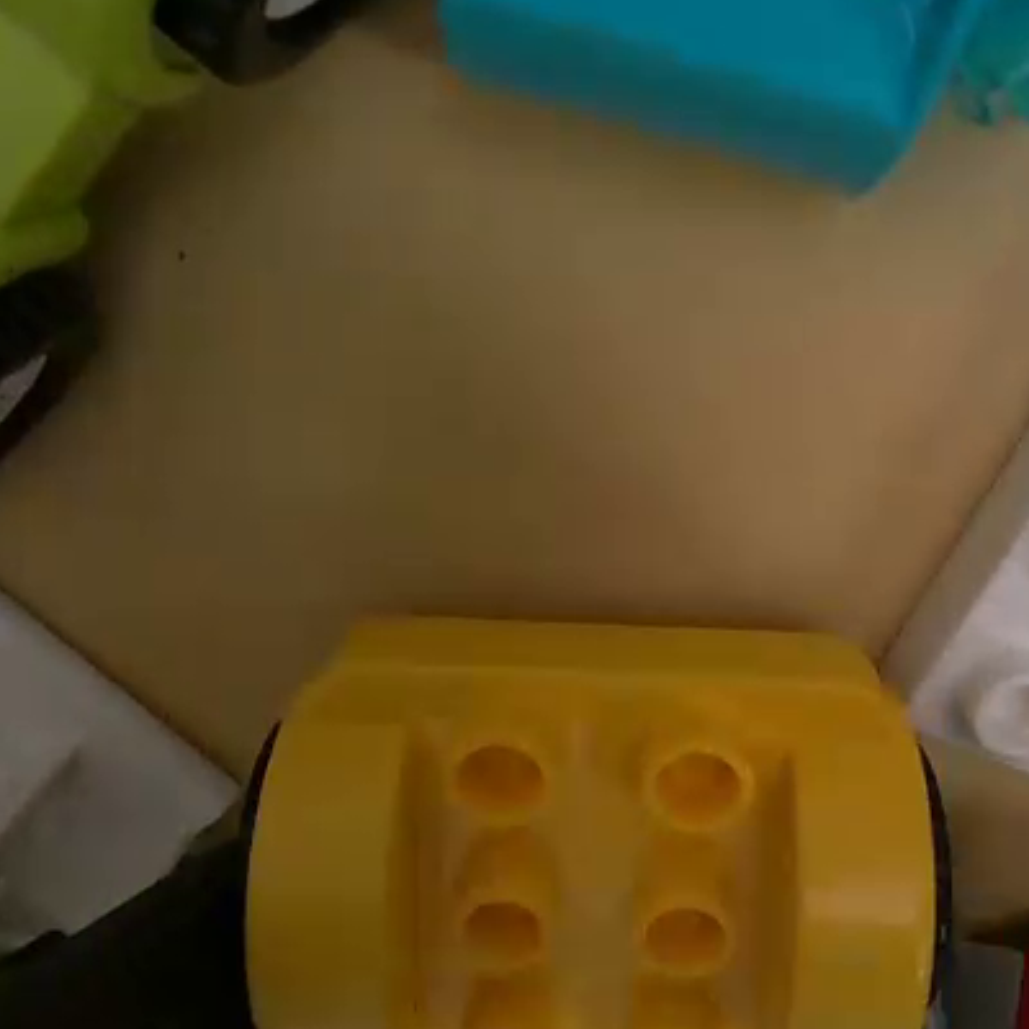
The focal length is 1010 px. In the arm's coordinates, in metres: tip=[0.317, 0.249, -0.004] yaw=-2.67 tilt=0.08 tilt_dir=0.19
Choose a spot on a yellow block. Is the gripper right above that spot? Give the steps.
Yellow block: at (592, 749)
Spot straight below the gripper: (665, 891)
Gap right in the picture ≈ -0.005 m
Gap up in the picture ≈ 0.022 m
Picture right, in the arm's axes = (cos(yaw), sin(yaw)) = (cos(-2.67), sin(-2.67)) = (-0.891, -0.454)
Picture up, in the arm's axes = (-sin(yaw), cos(yaw)) = (0.454, -0.891)
Move = gap right × picture right + gap up × picture up = -0.005 × (-0.891, -0.454) + 0.022 × (0.454, -0.891) = (0.014, -0.017) m
Goal = tip + move = (0.317, 0.249) + (0.014, -0.017) = (0.331, 0.232) m
Distance to move = √(0.014² + (-0.017)²) = 0.022 m
Lined up (within 0.02 m)? 0.022 ≥ 0.02, so no
